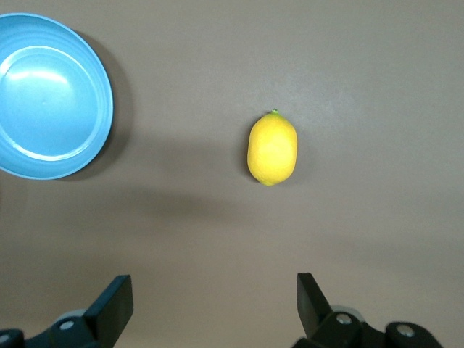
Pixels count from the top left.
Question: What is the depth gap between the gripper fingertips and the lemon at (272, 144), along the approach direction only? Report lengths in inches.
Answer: 6.4

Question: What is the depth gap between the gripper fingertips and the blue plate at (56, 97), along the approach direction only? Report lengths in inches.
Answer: 8.5

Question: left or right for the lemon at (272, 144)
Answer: right

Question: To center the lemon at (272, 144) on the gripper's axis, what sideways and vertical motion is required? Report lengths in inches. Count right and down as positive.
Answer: [2.2, -3.0]

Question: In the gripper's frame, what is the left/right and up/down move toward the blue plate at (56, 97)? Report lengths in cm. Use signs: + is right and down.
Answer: [-21.6, -13.6]

